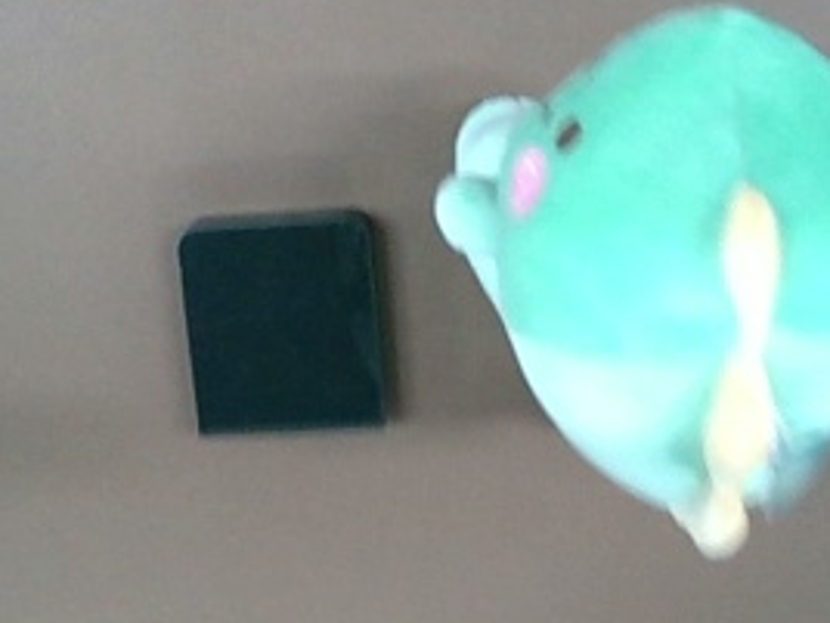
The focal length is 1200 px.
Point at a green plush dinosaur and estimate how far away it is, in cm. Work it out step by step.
Position in the image: (689, 240)
Edges: (598, 59), (824, 458)
Size in the image = √((824 - 598)² + (458 - 59)²) = 459 px
Physical size ≈ 10.9 cm
Distance = focal length × physical size / size in the image = 1200 × 10.9 / 459 = 28.5 cm
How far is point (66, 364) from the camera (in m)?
0.47
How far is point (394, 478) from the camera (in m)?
0.48
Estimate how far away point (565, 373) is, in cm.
29.4
